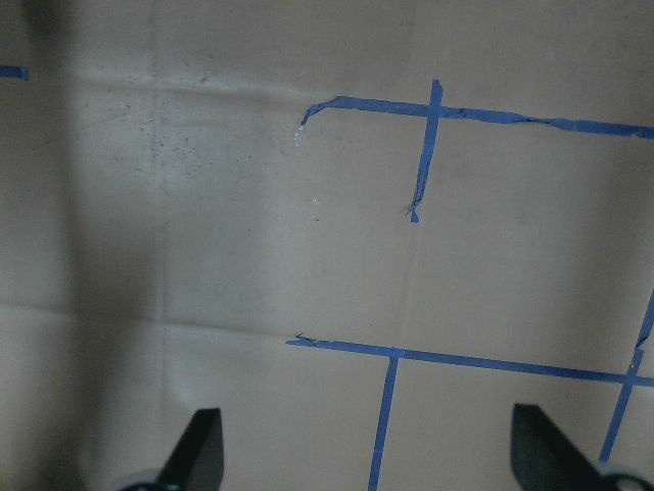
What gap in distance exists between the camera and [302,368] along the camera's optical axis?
500mm

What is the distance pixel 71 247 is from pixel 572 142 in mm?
491

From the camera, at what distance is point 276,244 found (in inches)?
18.25

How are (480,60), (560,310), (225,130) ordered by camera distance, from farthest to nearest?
(560,310) → (225,130) → (480,60)

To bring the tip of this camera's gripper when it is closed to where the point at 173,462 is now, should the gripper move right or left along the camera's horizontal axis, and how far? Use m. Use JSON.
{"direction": "left", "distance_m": 0.049}

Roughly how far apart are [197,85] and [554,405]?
478 mm

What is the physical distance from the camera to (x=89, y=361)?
51.3 cm

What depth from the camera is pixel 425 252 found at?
45.7 cm

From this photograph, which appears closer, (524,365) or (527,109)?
(527,109)

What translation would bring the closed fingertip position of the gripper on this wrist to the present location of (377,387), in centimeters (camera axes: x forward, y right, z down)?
(34.1, 3.6, 9.3)

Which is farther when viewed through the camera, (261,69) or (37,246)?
(37,246)

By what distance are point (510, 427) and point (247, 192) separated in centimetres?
37.0

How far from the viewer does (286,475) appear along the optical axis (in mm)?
539

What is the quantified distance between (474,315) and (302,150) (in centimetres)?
23.4

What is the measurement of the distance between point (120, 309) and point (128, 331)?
26 millimetres

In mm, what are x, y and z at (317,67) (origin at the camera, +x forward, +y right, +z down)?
(415, -14, -154)

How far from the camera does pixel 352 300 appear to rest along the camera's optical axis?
475 millimetres

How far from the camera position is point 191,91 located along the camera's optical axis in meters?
0.427

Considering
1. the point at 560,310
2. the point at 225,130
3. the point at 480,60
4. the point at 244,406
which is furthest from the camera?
the point at 244,406

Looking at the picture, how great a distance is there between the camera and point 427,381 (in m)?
0.495

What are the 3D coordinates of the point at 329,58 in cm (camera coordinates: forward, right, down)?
(41.2, -0.3, -16.0)

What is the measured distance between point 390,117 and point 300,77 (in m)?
0.087

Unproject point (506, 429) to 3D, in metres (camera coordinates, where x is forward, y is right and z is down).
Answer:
(0.506, 0.186, 0.200)

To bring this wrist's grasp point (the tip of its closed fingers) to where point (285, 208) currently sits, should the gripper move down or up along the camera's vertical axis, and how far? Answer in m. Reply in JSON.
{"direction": "up", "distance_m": 0.093}

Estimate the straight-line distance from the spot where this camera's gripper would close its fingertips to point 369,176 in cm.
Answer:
30.6

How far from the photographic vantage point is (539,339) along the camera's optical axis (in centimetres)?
47.5

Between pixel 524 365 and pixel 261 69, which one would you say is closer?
pixel 261 69
